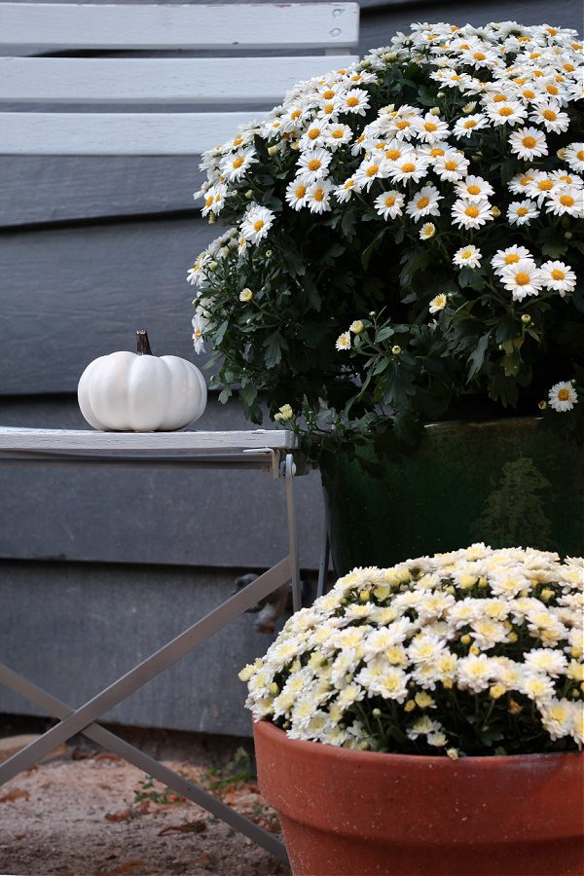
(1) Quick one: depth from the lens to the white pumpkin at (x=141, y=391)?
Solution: The depth at the white pumpkin at (x=141, y=391) is 1.40 meters.
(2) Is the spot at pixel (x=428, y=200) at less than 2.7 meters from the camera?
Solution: yes
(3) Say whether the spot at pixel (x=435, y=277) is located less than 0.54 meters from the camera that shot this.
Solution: no
